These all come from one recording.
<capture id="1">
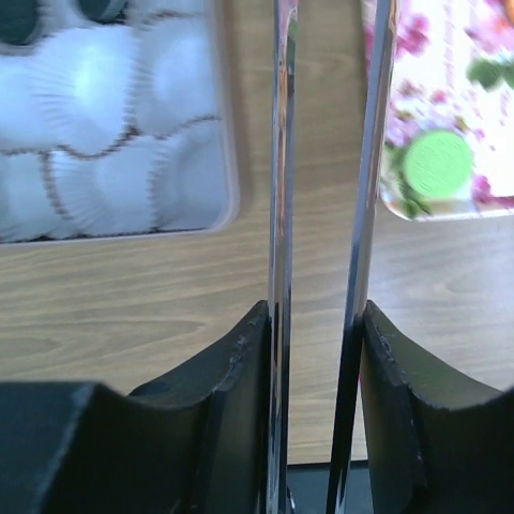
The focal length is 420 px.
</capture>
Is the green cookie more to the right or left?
right

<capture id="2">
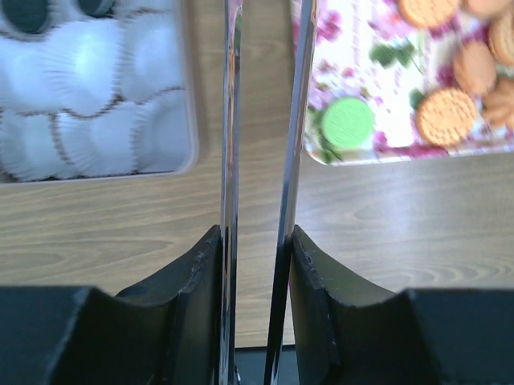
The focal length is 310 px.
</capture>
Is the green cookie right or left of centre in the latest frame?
right

